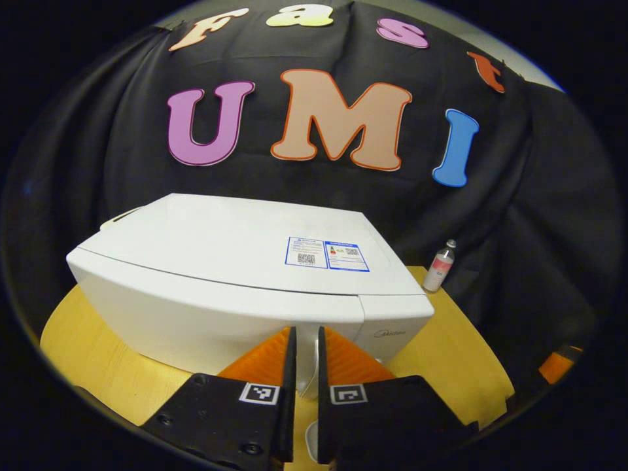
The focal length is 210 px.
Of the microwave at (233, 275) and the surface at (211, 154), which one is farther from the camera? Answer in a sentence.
That would be the surface at (211, 154).
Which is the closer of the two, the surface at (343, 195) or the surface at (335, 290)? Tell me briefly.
the surface at (335, 290)
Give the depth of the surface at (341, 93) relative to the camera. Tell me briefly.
16.3 inches from the camera.
